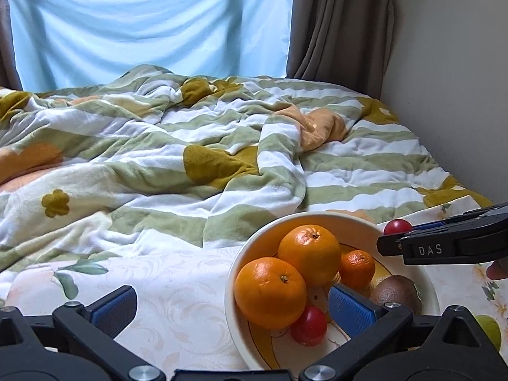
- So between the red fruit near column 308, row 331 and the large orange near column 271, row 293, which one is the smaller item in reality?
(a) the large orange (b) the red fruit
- b
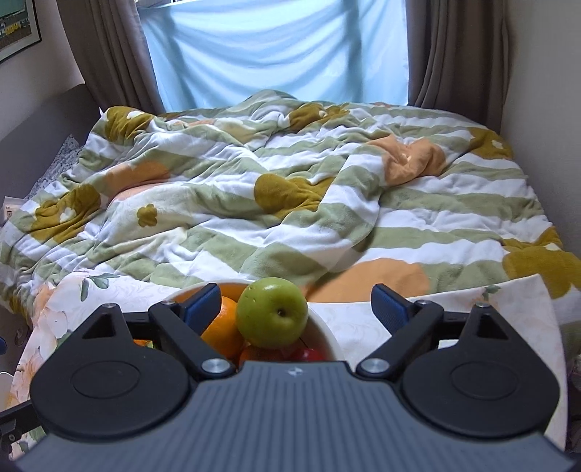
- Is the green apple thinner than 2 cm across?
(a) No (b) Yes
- a
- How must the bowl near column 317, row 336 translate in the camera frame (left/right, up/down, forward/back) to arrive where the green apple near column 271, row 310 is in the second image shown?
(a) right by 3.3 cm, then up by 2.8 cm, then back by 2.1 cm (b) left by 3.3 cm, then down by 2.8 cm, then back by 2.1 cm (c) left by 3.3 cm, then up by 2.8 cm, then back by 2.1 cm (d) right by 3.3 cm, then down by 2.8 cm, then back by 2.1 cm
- c
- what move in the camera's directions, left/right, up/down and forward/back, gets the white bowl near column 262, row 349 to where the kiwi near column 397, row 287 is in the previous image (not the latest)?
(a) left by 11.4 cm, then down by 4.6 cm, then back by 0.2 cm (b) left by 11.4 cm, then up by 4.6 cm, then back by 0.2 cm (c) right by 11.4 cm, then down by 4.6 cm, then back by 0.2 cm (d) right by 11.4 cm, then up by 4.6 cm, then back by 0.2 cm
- d
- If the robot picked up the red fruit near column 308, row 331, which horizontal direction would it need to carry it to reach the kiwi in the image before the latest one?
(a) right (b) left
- a
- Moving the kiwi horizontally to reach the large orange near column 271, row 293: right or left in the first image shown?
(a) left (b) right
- a
